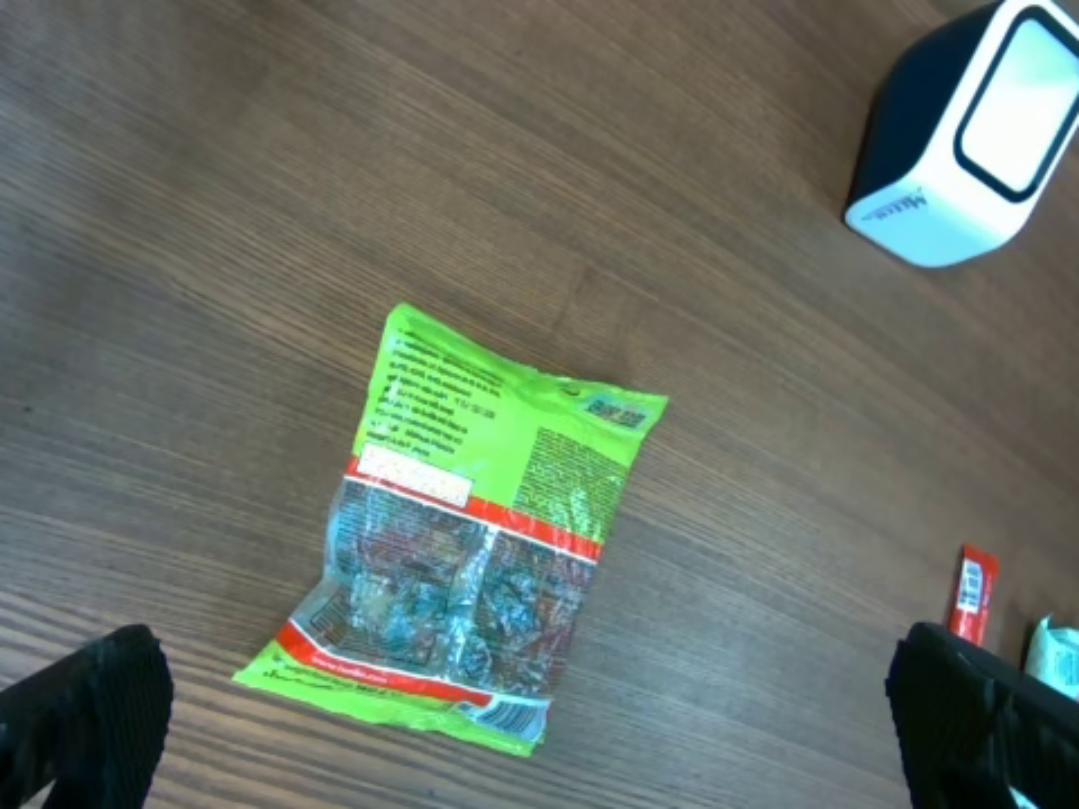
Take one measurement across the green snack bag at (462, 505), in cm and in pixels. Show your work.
Real size: about 15.8 cm
Opposite edges: (382, 721), (515, 365)
Size in pixels = sqrt((515 - 382)^2 + (721 - 365)^2) = 380 px
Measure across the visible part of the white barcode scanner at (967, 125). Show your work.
Real size: about 10.3 cm
Opposite edges: (885, 80), (1051, 171)
Size in pixels = sqrt((1051 - 885)^2 + (171 - 80)^2) = 189 px
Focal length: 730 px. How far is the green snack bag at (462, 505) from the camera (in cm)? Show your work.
Depth = focal length * real size / size in pixels = 730 * 15.8 / 380 = 30.4 cm
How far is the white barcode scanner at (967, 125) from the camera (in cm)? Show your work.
Depth = focal length * real size / size in pixels = 730 * 10.3 / 189 = 39.8 cm
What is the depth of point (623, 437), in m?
0.35
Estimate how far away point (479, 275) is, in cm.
33.4
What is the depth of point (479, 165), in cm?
33.5
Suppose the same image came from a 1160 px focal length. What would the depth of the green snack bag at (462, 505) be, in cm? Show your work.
Depth = focal length * real size / size in pixels = 1160 * 15.8 / 380 = 48.2 cm
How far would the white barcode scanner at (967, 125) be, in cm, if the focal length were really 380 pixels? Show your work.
Depth = focal length * real size / size in pixels = 380 * 10.3 / 189 = 20.7 cm
